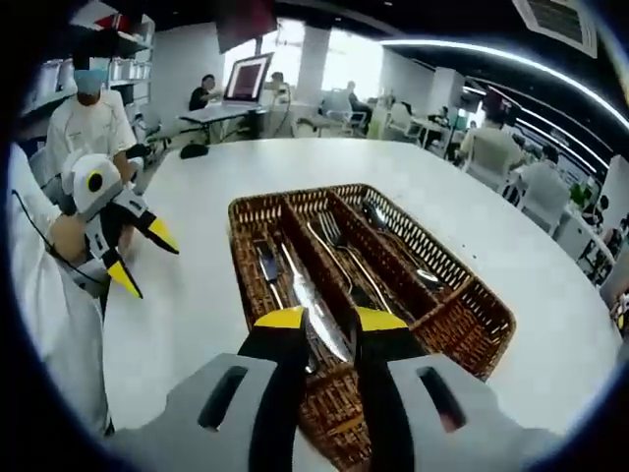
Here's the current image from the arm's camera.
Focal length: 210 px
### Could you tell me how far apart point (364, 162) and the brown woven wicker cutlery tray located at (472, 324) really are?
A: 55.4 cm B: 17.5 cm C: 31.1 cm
A

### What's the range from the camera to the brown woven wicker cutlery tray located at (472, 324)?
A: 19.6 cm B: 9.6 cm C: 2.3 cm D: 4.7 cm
A

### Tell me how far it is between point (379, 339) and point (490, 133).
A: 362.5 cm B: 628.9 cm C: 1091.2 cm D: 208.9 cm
D

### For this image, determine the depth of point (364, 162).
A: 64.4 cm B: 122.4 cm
A

